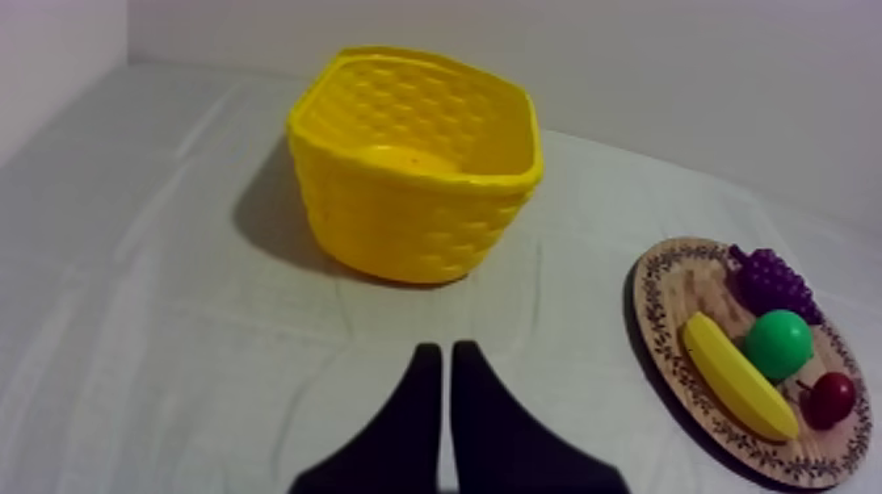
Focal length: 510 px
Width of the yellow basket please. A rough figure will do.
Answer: 174 mm
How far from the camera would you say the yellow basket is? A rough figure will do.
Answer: 545 mm
